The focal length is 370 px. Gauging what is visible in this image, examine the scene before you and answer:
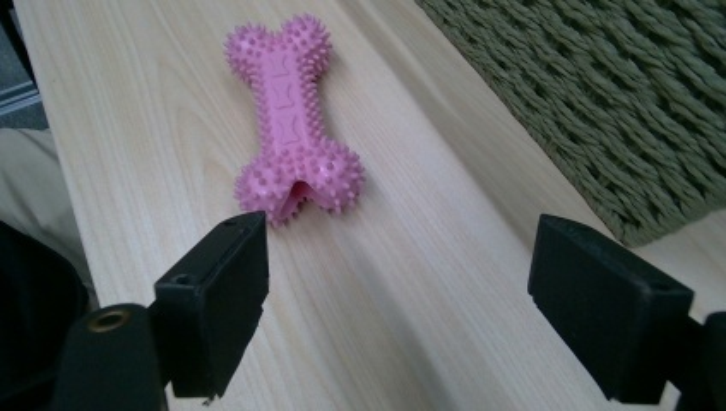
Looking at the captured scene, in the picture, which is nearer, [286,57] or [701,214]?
[701,214]

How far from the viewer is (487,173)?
19.1 cm

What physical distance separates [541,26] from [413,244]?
11.3cm

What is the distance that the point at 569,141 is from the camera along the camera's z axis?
0.574ft

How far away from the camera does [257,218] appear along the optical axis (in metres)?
0.091

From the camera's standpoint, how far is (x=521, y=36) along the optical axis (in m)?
0.177

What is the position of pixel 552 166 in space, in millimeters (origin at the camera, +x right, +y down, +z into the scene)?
(98, -20, 192)

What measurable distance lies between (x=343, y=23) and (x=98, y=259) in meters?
0.194

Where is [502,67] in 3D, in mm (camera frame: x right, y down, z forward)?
(75, -74, 198)

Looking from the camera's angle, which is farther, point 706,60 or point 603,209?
point 603,209

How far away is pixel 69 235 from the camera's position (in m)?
0.291

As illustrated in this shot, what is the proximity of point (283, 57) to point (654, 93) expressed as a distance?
16.2cm

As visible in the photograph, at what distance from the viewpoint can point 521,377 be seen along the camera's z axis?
0.151 metres

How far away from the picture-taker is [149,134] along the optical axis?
0.682 ft

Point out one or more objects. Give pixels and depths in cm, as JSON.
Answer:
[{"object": "bone", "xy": [291, 120], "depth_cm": 17.4}]

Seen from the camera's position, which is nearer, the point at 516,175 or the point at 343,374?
the point at 343,374

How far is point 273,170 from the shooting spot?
0.161m

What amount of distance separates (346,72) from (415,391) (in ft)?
0.569
